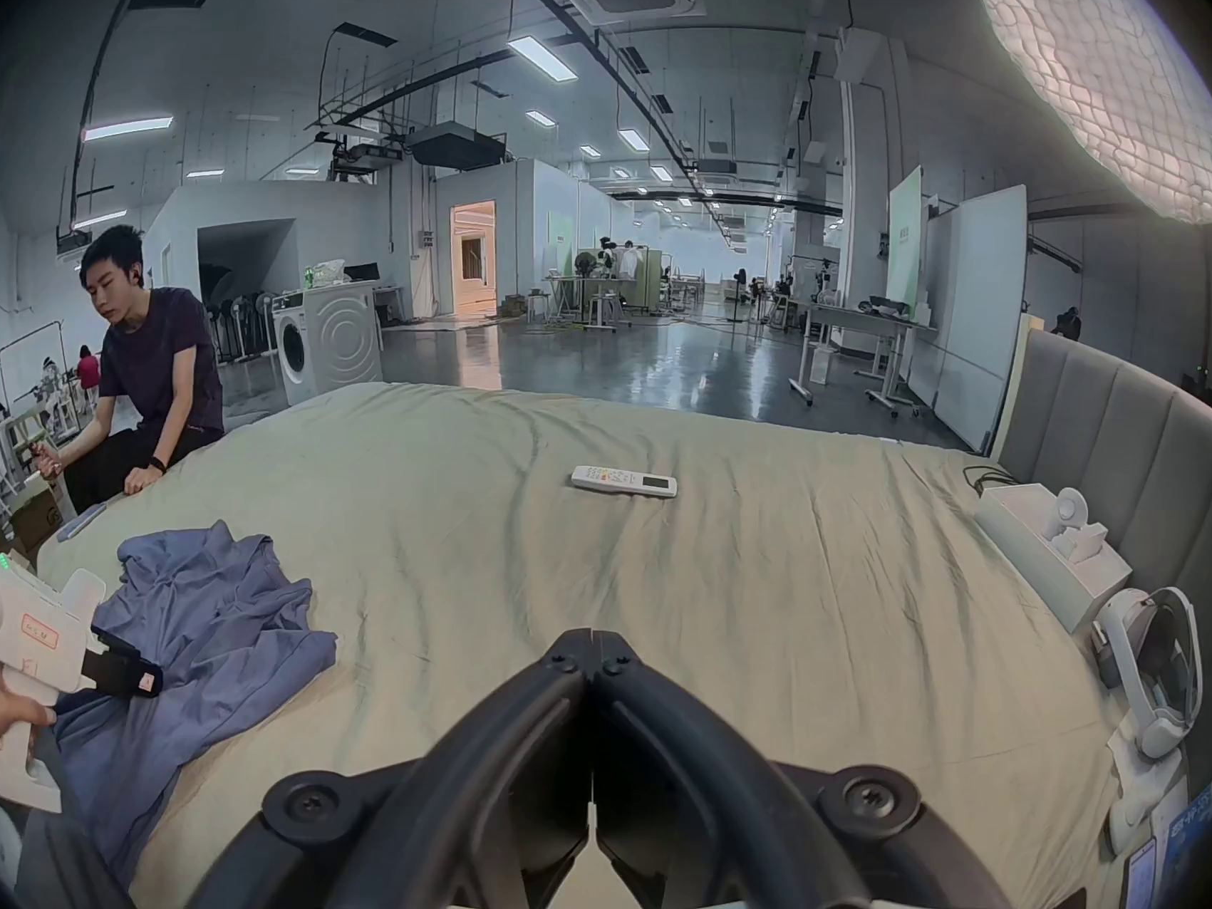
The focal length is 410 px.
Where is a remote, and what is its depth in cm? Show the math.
Pixel: (618, 481)
Endpoints: (571, 475), (676, 489)
Size in pixels = √((676 − 571)² + (489 − 475)²) = 106 px
Physical size ≈ 15.8 cm
Distance = focal length × physical size ÷ size in pixels = 410 × 15.8 ÷ 106 = 61.1 cm
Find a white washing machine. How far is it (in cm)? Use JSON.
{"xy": [324, 325], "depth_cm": 217.1}
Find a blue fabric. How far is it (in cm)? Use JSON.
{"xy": [248, 630], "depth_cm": 30.0}
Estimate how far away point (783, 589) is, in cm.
39.9
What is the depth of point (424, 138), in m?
4.758
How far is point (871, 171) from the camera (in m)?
3.640
